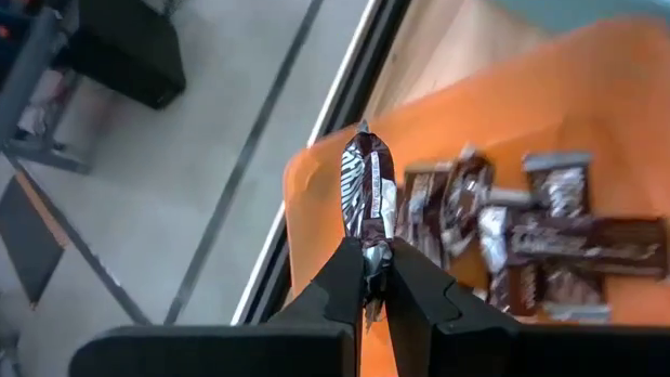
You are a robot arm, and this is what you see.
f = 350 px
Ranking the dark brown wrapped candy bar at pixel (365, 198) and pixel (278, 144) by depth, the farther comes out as pixel (278, 144).
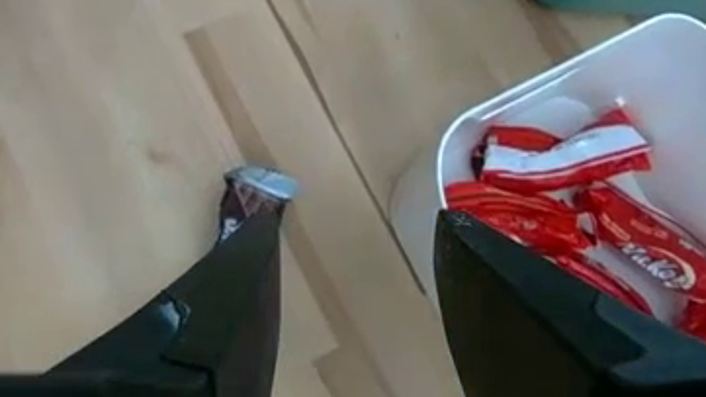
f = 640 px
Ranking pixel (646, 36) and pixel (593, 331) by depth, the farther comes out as pixel (646, 36).
